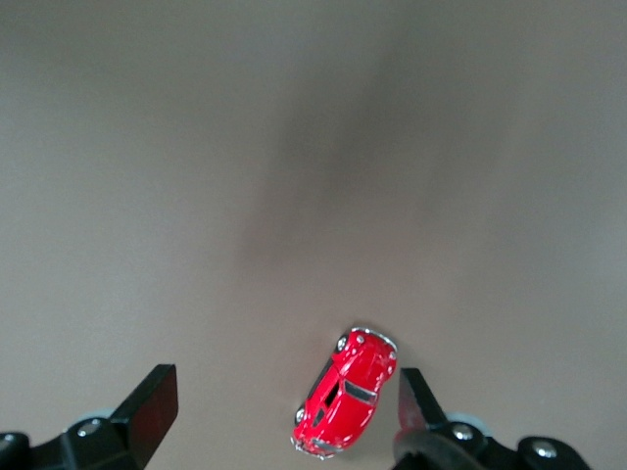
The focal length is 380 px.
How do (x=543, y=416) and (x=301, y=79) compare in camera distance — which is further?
(x=543, y=416)

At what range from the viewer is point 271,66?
0.226 m

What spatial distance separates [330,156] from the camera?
0.788 feet

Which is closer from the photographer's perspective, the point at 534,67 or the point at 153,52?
the point at 153,52

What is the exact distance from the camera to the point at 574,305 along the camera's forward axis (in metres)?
0.281

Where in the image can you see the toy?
(348, 393)

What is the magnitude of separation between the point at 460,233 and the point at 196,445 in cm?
23.2

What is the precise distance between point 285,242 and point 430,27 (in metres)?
0.162

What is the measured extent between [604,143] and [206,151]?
272 millimetres

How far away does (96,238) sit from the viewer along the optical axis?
22.7 cm

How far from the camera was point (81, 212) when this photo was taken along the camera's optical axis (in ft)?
0.735

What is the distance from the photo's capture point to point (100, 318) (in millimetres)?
235

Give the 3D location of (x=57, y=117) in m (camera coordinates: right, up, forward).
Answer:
(-0.148, 0.068, 0.214)

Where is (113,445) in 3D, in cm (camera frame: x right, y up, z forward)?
(-5.3, -5.5, 9.8)

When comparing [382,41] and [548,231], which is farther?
[548,231]

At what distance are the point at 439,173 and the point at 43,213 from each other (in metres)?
0.245

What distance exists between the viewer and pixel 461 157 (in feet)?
0.824

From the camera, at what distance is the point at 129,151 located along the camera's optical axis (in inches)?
8.77
